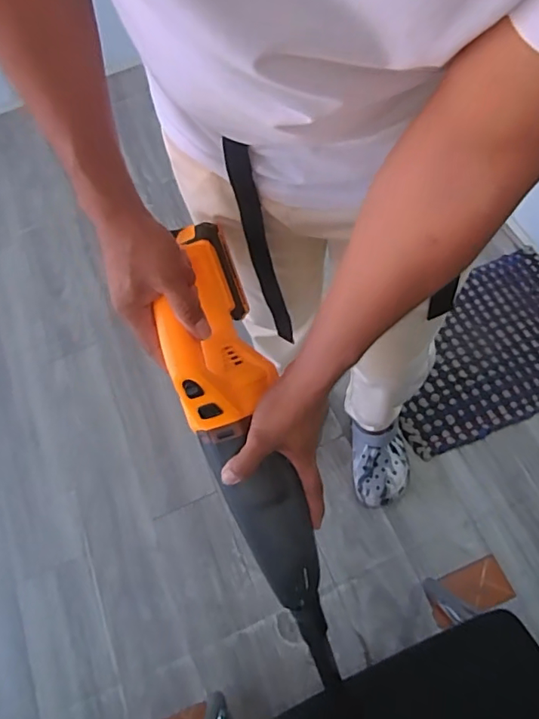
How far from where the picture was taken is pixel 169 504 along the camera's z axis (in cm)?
109.6

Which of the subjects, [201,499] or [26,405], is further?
[26,405]

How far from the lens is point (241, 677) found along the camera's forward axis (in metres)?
0.932

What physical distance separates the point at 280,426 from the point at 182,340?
122mm

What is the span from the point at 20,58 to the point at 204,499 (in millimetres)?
882

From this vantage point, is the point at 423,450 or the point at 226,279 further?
the point at 423,450

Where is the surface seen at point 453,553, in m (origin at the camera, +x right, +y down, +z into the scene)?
(0.359, 0.378, 1.019)

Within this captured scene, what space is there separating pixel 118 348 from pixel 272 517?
87.4 centimetres

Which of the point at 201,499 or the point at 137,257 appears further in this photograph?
the point at 201,499

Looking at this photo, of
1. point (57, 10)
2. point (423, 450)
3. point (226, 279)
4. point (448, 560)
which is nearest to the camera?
point (57, 10)

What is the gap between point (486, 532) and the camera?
1.039 meters

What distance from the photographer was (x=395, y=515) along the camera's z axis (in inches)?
42.14

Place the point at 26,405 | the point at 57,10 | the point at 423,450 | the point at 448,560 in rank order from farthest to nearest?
the point at 26,405 → the point at 423,450 → the point at 448,560 → the point at 57,10

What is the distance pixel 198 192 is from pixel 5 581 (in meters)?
0.911

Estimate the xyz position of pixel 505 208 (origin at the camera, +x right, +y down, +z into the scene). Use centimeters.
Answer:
(14.2, -9.1, 31.4)

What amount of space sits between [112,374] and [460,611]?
909 millimetres

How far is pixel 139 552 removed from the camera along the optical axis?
1059 millimetres

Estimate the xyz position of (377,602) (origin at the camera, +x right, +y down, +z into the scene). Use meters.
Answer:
(0.209, 0.469, 1.008)

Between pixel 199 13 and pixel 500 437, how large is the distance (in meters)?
1.077

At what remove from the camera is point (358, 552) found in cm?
106.4

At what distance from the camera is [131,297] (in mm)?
465

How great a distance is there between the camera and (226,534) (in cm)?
106.3

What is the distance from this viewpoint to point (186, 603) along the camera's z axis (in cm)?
100.8
